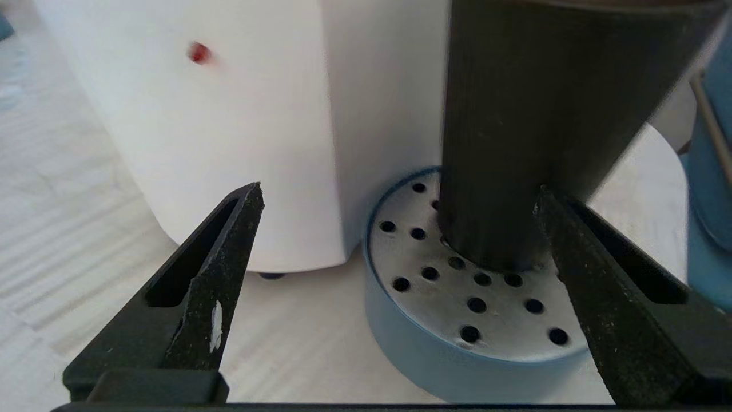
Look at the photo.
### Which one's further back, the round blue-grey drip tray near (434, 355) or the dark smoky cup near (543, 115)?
The round blue-grey drip tray is the more distant one.

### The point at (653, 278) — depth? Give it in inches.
It's 3.3 in away.

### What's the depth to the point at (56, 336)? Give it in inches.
7.8 in, roughly.

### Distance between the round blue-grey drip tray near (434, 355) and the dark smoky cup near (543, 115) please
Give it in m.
Around 0.098 m.

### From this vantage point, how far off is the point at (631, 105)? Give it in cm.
Approximately 10.0 cm.

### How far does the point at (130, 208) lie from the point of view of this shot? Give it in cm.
26.9 cm from the camera.

